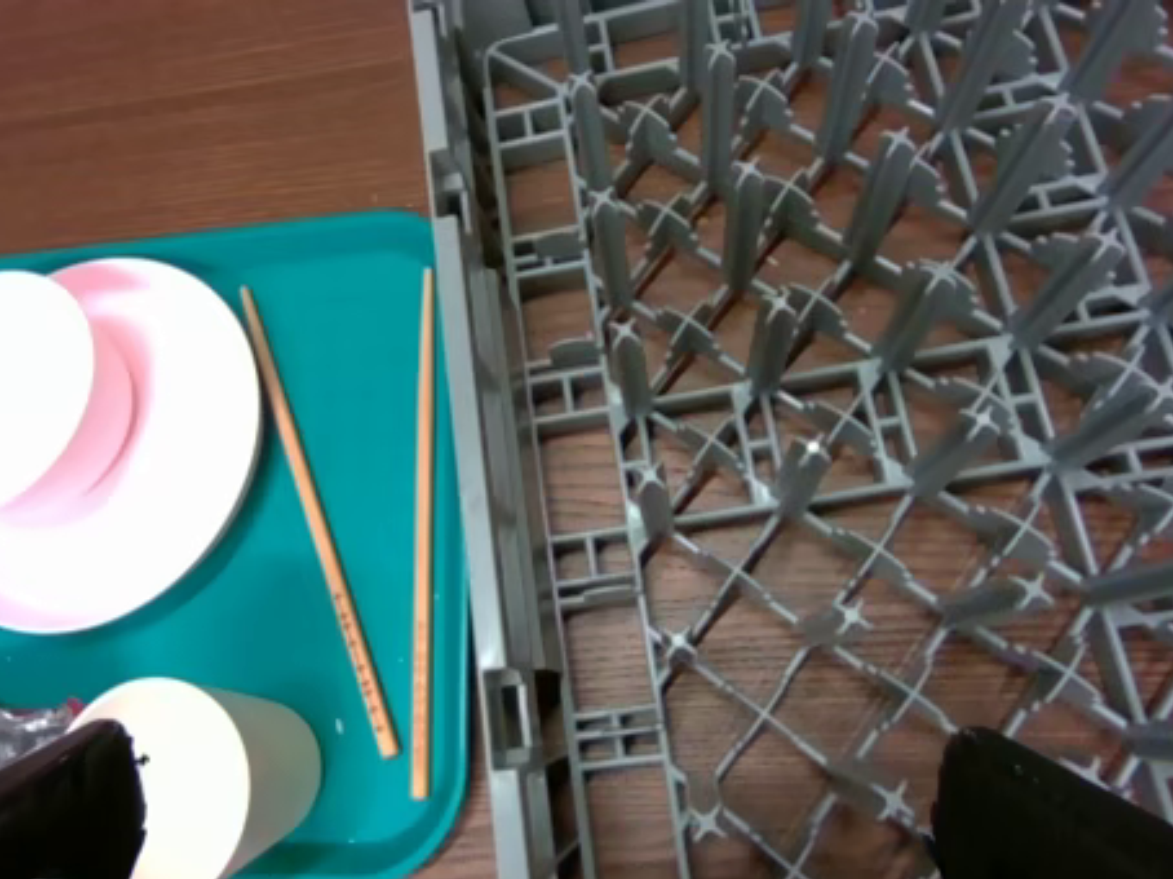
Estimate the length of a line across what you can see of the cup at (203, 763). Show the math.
Real size ~ 6.5 cm
Endpoints: (186, 684), (229, 878)
Size in pixels = sqrt((229 - 186)**2 + (878 - 684)**2) = 199 px
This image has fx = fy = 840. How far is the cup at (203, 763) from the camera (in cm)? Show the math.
Depth = focal length * real size / size in pixels = 840 * 6.5 / 199 = 27.4 cm
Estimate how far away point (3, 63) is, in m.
0.510
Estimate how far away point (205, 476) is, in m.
0.394
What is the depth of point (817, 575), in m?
0.337
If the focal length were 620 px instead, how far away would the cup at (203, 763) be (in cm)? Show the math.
Depth = focal length * real size / size in pixels = 620 * 6.5 / 199 = 20.3 cm
